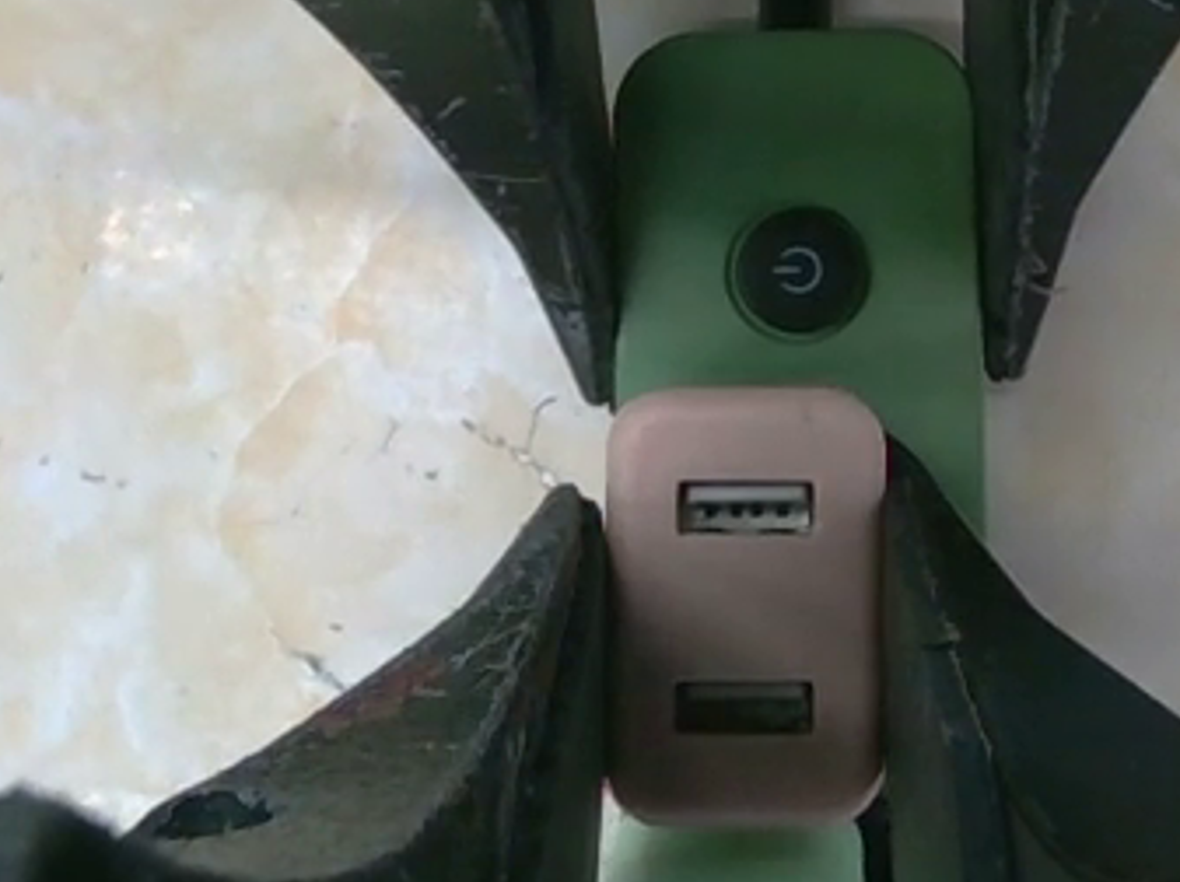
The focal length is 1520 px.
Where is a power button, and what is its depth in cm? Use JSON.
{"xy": [803, 264], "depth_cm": 18.4}
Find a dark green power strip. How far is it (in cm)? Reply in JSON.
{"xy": [772, 124], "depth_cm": 18.7}
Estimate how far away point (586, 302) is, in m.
0.179
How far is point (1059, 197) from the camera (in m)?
0.166
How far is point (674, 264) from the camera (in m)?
0.185
